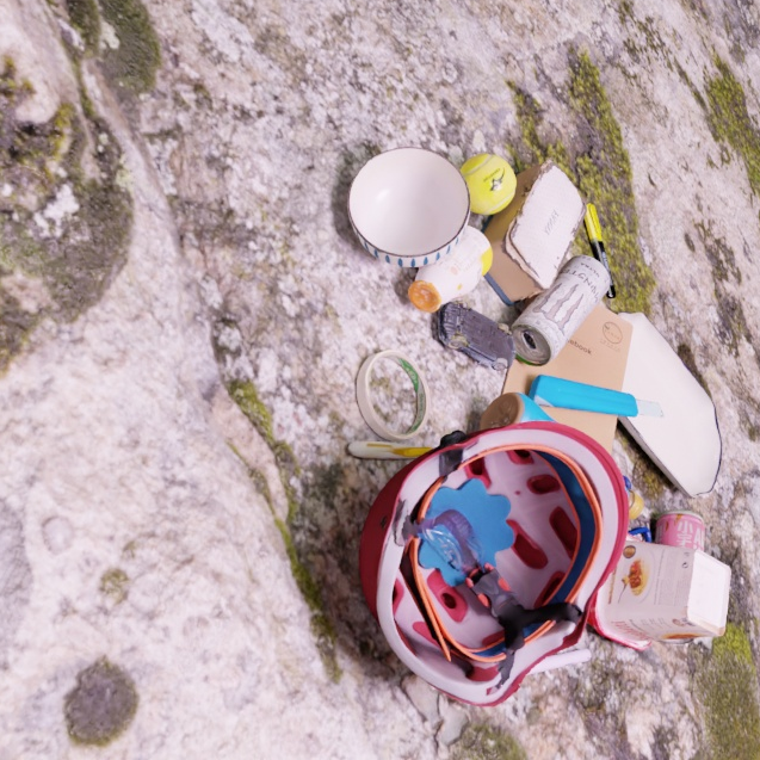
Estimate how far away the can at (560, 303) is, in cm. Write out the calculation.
Opposite edges: (600, 261), (518, 359)
Physical span parallel to the image plane: about 14.1 cm
Span in pixels = sqrt((600 - 518)^2 + (359 - 261)^2) = 128 px
Focal length: about 1090 px
Distance from the camera = focal length * physical span / span in pixels = 1090 * 14.1 / 128 = 120.1 cm
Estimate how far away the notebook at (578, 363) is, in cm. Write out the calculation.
Opposite edges: (508, 369), (616, 428)
Physical span parallel to the image plane: about 13.9 cm
Span in pixels = sqrt((616 - 508)^2 + (428 - 369)^2) = 123 px
Distance from the camera = focal length * physical span / span in pixels = 1090 * 13.9 / 123 = 123.2 cm
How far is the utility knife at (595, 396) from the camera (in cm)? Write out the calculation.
Opposite edges: (529, 387), (663, 411)
Physical span parallel to the image plane: about 15.1 cm
Span in pixels = sqrt((663 - 529)^2 + (411 - 387)^2) = 136 px
Distance from the camera = focal length * physical span / span in pixels = 1090 * 15.1 / 136 = 121.0 cm
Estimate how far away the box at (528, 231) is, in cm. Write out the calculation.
Opposite edges: (566, 173), (497, 294)
Physical span parallel to the image plane: about 15.6 cm
Span in pixels = sqrt((566 - 497)^2 + (294 - 173)^2) = 139 px
Distance from the camera = focal length * physical span / span in pixels = 1090 * 15.6 / 139 = 122.3 cm
